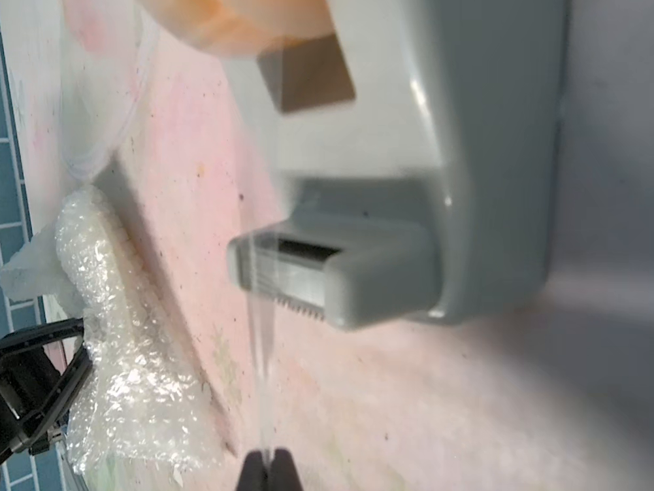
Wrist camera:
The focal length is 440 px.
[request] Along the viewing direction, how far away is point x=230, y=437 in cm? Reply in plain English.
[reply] The distance from the camera to point x=230, y=437 comes out to 20.4 centimeters.
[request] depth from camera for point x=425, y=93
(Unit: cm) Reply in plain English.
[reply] From where the picture was taken, point x=425, y=93 is about 6.5 centimeters away.
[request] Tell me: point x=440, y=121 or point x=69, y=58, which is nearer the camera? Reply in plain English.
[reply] Out of point x=440, y=121 and point x=69, y=58, closest to the camera is point x=440, y=121.
